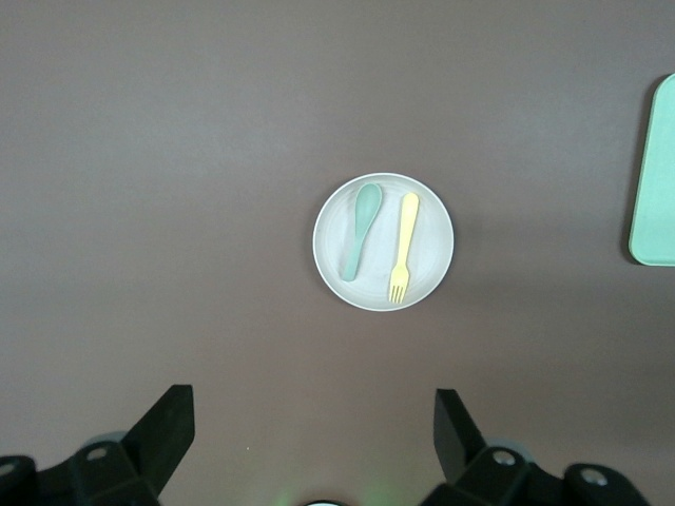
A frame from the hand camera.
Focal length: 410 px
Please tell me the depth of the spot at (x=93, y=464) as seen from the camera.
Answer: 10.3 cm.
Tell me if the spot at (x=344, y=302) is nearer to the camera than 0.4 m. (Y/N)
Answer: N.
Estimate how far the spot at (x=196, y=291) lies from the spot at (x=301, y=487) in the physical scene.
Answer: 37.1 cm.
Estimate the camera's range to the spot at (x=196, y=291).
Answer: 61.9 cm.
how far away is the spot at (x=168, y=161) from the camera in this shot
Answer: 58.4 cm.
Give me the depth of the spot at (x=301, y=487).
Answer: 67.8 cm.
